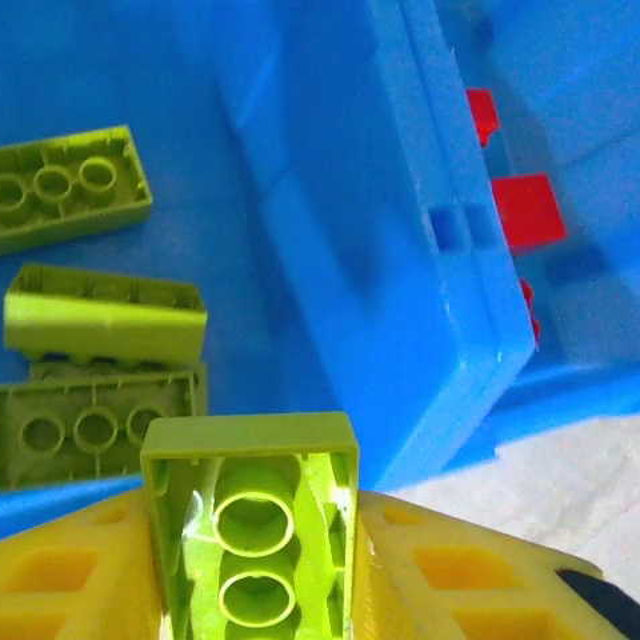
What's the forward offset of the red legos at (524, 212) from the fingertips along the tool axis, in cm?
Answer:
About 16 cm.
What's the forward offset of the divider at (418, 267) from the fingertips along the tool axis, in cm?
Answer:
About 5 cm.
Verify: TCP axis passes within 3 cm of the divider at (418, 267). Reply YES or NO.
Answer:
NO
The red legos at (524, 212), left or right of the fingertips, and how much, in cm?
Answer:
12 cm to the right, more or less.
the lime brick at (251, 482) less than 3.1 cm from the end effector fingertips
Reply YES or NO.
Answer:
YES
